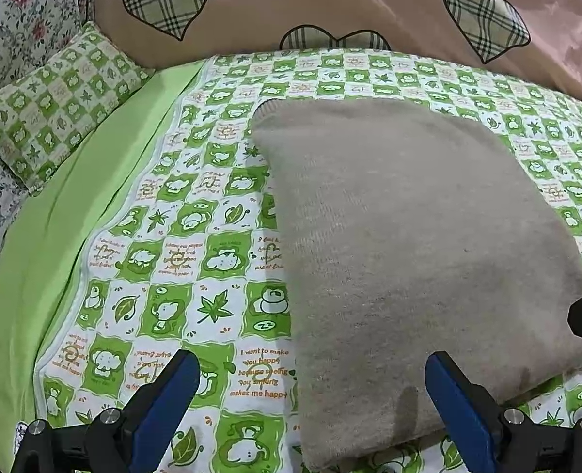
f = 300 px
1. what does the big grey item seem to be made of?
soft knit fabric
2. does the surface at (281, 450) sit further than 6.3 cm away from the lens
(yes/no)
yes
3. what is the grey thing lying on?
it's lying on a green and white patterned sheet.
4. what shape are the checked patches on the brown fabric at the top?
they look like hearts, partly cut off or hidden.
